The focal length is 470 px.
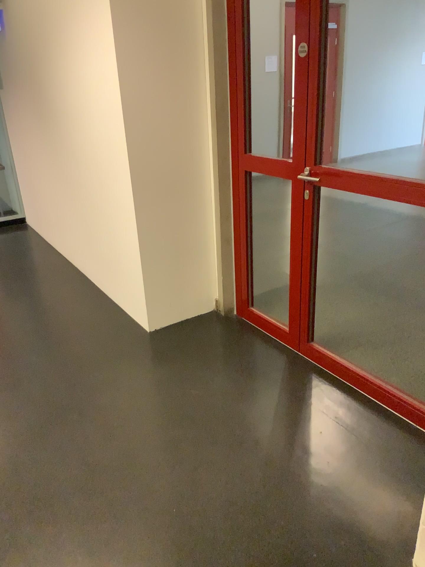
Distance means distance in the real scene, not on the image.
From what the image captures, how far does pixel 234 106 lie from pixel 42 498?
85.9 inches

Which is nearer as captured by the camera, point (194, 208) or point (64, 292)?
point (194, 208)

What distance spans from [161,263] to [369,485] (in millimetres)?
1729

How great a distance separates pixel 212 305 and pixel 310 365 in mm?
886

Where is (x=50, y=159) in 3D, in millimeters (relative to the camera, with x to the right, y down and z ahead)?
(-1386, -1016, 4062)

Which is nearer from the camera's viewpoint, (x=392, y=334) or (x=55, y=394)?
(x=55, y=394)

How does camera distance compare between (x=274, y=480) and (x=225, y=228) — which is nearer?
(x=274, y=480)

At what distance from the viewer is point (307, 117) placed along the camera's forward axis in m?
2.26

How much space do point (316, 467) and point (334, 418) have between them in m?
0.33

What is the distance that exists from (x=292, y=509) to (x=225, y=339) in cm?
130

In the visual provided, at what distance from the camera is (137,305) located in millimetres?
3115

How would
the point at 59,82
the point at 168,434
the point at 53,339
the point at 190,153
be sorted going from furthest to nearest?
the point at 59,82 > the point at 53,339 > the point at 190,153 > the point at 168,434

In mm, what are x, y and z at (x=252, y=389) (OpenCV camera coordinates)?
(214, 591, 2475)

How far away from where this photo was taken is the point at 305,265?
250 cm

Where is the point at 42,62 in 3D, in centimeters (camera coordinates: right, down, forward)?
(-128, -163, 357)

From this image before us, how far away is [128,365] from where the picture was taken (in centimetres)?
273

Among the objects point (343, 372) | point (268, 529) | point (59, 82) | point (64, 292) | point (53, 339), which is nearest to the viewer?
point (268, 529)

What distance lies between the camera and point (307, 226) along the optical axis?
8.00 feet

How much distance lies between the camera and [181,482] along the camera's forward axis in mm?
1918

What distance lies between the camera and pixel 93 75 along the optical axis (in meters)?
2.76

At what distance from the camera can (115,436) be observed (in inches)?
86.2

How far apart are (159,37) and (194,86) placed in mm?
328

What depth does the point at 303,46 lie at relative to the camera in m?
2.18
